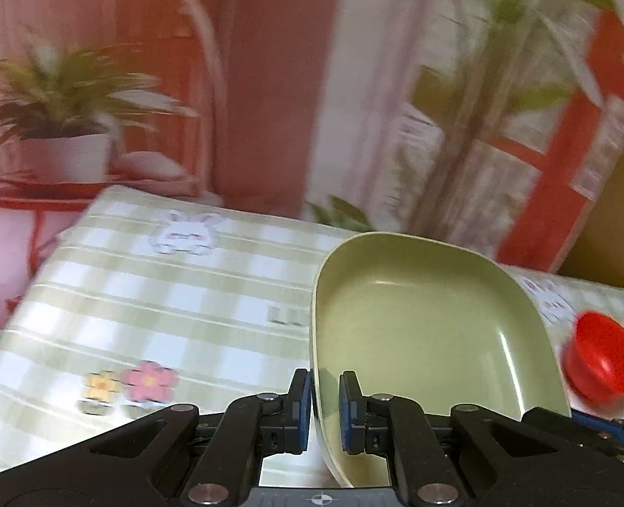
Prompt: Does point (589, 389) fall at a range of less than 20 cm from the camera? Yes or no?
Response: No.

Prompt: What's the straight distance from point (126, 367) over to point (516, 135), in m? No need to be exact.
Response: 0.45

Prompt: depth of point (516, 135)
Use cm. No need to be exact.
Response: 38

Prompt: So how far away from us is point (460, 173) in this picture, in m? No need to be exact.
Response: 0.43

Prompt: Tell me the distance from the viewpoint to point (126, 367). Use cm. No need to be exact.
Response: 27

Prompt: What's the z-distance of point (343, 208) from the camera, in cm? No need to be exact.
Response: 49

